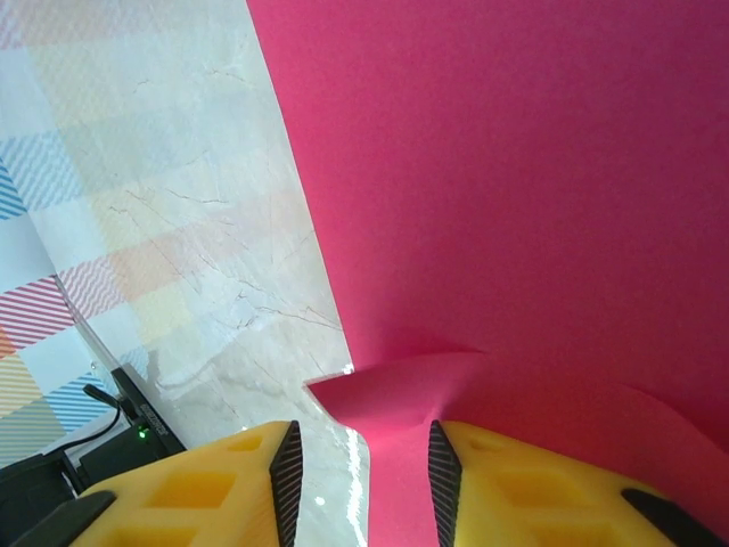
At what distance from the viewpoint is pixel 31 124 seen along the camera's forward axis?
0.27 metres

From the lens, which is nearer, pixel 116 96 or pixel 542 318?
pixel 542 318

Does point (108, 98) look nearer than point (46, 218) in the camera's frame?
Yes

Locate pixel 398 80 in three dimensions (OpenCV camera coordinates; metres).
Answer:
(0.006, -0.028, 0.065)

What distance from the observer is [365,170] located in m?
0.08

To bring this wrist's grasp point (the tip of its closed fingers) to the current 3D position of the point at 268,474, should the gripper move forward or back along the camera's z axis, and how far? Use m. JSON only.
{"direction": "back", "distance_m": 0.021}

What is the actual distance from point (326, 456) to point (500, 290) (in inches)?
4.15

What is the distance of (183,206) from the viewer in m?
0.15

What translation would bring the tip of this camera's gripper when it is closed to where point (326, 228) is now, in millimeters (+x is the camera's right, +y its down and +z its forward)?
(-8, -45, 1)

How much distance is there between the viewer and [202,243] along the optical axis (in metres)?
0.15

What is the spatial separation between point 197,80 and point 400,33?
0.212 feet

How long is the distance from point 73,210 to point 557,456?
12.45 inches

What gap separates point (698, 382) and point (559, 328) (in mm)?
17

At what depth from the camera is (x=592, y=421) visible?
66 millimetres

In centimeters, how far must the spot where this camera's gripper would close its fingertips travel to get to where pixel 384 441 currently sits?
1.6

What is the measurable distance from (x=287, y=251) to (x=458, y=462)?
6.2 cm

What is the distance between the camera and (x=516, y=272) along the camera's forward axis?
0.07m

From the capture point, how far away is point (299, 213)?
100 millimetres

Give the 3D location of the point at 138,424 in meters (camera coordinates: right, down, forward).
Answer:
(-0.200, 0.135, 0.402)

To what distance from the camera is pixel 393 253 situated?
8.2 centimetres

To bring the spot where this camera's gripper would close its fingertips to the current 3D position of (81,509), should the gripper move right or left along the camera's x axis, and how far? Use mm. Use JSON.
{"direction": "left", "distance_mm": 39}

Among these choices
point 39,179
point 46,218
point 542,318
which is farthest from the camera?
point 46,218

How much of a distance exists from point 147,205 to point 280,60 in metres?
0.12

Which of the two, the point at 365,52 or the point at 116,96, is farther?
the point at 116,96

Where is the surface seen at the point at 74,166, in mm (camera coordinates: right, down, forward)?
(-152, -58, 236)

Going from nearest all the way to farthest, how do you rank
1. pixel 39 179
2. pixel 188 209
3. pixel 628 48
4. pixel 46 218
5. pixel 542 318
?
pixel 628 48 < pixel 542 318 < pixel 188 209 < pixel 39 179 < pixel 46 218

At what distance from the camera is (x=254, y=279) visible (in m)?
0.13
